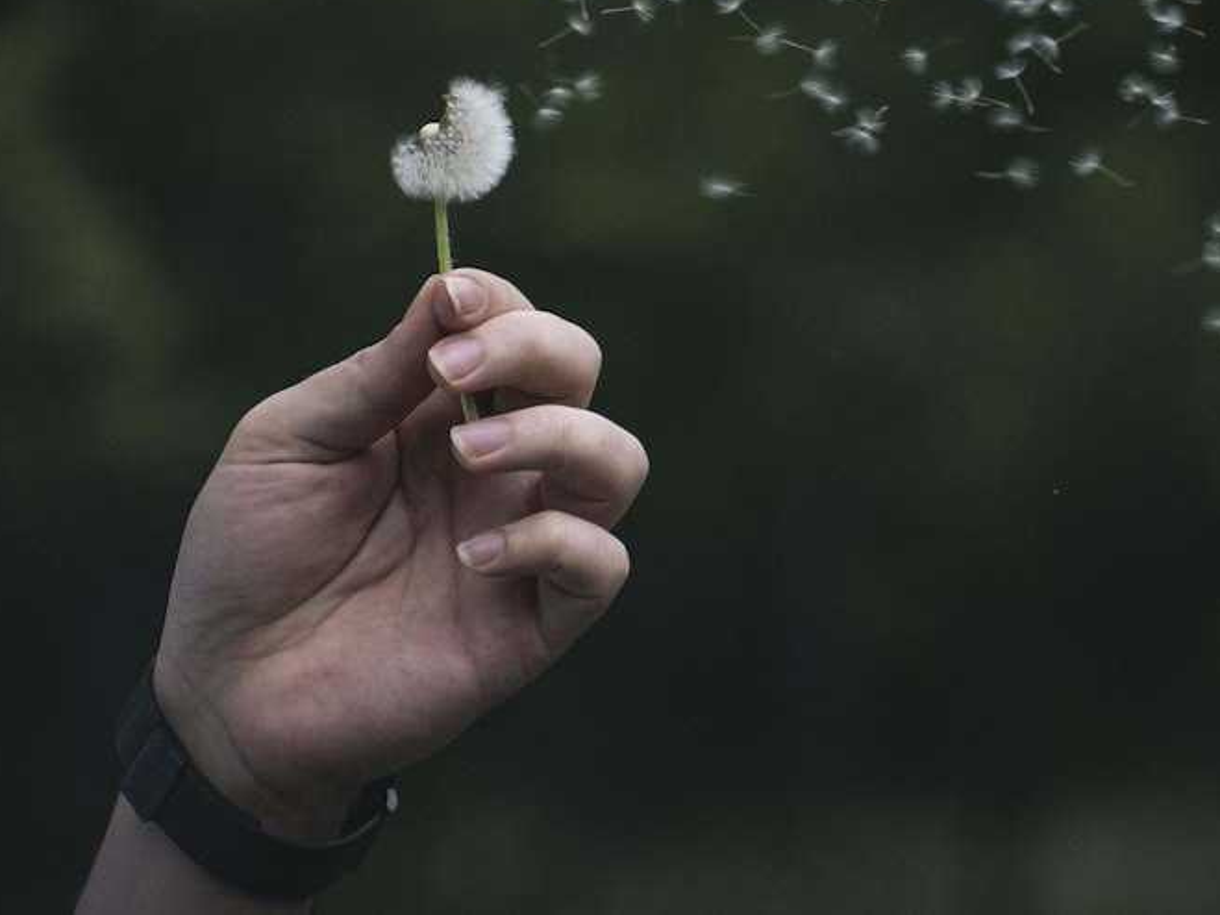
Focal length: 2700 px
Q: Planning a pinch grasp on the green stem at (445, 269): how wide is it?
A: 0.3 centimetres
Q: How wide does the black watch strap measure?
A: 2.2 centimetres
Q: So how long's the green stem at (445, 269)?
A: 6.8 centimetres
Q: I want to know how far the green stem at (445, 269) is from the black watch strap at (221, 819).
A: 19.8 centimetres
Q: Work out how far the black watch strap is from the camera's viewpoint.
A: 86.3 centimetres
